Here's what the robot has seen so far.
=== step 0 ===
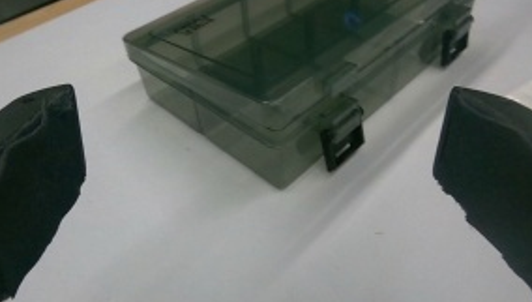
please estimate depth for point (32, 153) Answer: 7.1 cm
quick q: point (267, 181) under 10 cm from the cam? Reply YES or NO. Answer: NO
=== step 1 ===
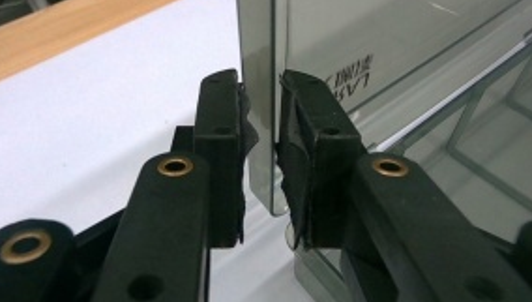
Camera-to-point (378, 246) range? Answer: 6.8 cm
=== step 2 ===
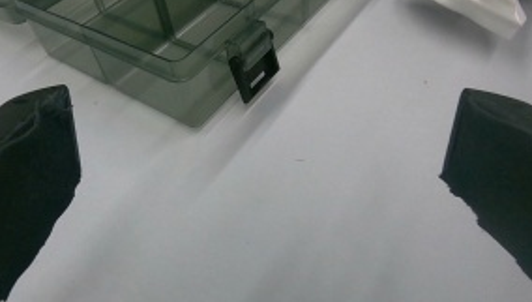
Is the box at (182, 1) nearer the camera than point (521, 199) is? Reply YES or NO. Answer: NO
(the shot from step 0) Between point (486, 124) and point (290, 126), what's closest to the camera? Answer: point (486, 124)
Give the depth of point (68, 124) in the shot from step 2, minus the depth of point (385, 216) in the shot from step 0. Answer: -11.0 cm
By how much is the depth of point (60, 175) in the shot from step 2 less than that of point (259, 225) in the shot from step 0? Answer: 11.2 cm
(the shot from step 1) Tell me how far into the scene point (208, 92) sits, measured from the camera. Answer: 9.8 cm
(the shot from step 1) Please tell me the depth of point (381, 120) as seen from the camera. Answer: 18.3 cm
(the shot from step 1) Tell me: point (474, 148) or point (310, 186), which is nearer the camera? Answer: point (310, 186)
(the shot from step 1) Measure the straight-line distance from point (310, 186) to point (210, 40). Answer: 19.0 cm
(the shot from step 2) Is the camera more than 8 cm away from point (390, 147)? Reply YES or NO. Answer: YES
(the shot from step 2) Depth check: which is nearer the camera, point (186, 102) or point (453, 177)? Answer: point (453, 177)
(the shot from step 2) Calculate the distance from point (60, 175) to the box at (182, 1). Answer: 17.5 cm
